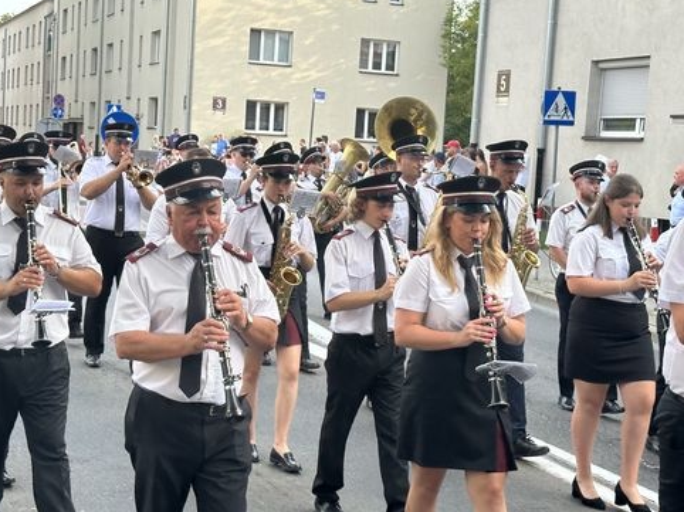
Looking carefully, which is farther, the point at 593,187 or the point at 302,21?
the point at 302,21

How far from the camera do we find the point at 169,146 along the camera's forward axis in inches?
902

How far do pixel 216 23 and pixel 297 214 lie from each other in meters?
37.1

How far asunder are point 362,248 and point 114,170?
4365mm

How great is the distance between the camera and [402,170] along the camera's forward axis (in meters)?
8.92

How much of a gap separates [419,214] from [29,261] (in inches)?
156

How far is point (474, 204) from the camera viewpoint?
506 centimetres

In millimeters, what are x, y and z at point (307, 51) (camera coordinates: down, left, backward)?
(-8504, 1448, -45148)

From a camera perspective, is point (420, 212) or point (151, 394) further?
point (420, 212)

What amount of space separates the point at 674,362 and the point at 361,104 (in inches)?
1663

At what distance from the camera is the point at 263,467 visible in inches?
288

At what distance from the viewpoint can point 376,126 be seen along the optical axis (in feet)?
36.5

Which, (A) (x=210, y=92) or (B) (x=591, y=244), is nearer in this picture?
(B) (x=591, y=244)

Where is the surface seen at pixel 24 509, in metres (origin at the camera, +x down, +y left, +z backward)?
(1.47, 1.83, -6.27)

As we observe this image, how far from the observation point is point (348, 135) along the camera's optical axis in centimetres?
4599

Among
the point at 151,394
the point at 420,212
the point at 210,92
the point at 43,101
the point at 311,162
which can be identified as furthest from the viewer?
the point at 43,101

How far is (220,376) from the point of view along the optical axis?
443 cm

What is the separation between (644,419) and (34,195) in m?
3.81

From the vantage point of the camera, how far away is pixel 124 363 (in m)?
10.3

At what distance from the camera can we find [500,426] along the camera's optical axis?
487 cm

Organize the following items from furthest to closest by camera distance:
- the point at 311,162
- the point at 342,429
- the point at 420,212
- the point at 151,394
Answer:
the point at 311,162 → the point at 420,212 → the point at 342,429 → the point at 151,394

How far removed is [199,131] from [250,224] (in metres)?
36.9

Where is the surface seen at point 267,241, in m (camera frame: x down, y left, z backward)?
(-0.10, 0.55, -8.01)
